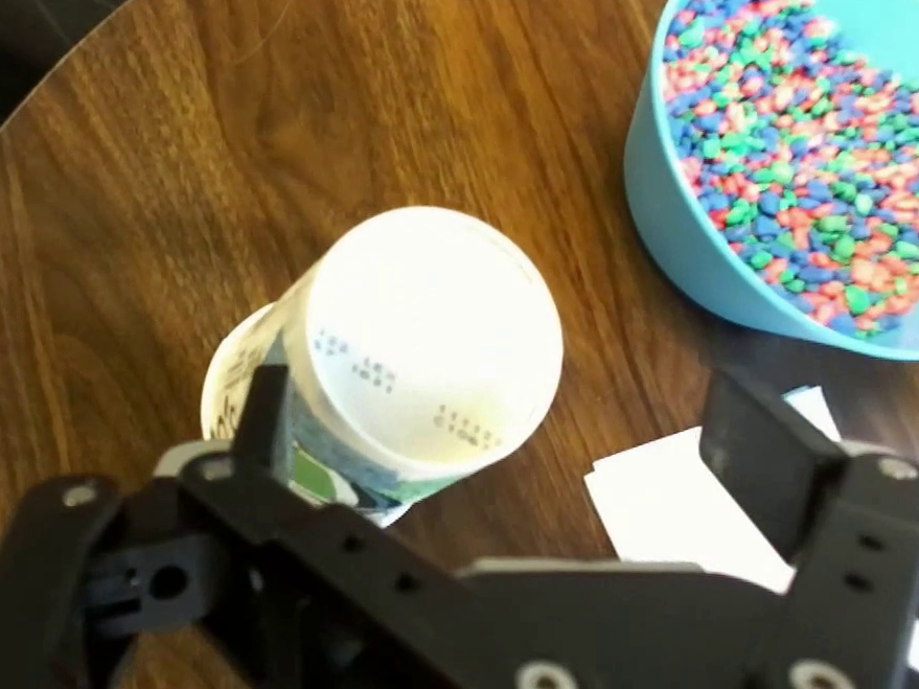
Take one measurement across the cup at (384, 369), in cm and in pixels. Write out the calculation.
True size: about 5.5 cm
Opposite edges: (304, 274), (472, 472)
Size in pixels = sqrt((472 - 304)^2 + (472 - 274)^2) = 260 px
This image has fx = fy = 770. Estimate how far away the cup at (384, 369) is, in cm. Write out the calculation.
Distance from the camera = focal length * true size / size in pixels = 770 * 5.5 / 260 = 16.3 cm
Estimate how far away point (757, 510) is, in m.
0.138
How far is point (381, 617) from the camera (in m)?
0.079
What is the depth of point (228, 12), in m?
0.309
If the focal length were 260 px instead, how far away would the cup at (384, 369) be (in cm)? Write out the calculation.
Distance from the camera = focal length * true size / size in pixels = 260 * 5.5 / 260 = 5.5 cm
